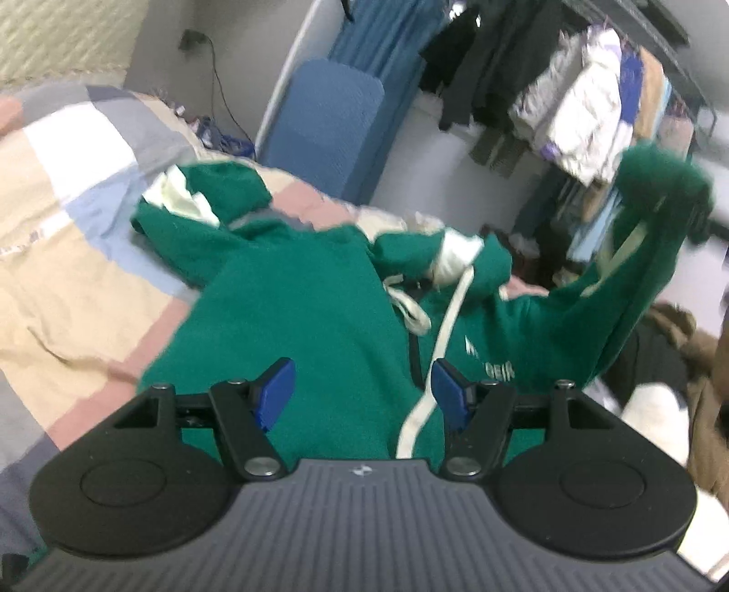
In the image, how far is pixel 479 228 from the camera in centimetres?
250.5

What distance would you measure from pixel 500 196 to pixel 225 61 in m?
2.044

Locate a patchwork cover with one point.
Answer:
[69, 228]

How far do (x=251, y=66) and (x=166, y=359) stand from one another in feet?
4.508

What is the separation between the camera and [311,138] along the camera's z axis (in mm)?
1324

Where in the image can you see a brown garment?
(702, 410)

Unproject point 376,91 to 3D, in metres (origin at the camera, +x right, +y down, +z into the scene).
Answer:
(0.051, -0.797, 1.238)

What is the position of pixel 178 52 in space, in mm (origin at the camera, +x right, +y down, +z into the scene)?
(-773, -978, 1014)

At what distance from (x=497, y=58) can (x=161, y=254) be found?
135.2 centimetres

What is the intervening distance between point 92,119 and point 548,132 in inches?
58.85

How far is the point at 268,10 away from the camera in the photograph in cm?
101.8

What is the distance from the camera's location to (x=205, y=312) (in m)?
0.307

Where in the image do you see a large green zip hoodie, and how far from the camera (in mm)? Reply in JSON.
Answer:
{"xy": [301, 319], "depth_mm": 349}

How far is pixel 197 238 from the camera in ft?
1.180

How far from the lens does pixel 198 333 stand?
0.919 feet

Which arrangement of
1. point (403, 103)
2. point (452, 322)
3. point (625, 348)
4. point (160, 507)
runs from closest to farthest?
point (160, 507), point (452, 322), point (625, 348), point (403, 103)

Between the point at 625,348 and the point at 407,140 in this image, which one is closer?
the point at 625,348

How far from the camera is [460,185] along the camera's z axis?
7.685 feet

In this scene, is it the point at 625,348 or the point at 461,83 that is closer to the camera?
the point at 625,348

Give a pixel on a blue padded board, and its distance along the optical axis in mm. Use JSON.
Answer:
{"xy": [333, 123], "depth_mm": 1298}

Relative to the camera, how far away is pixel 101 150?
1.350ft
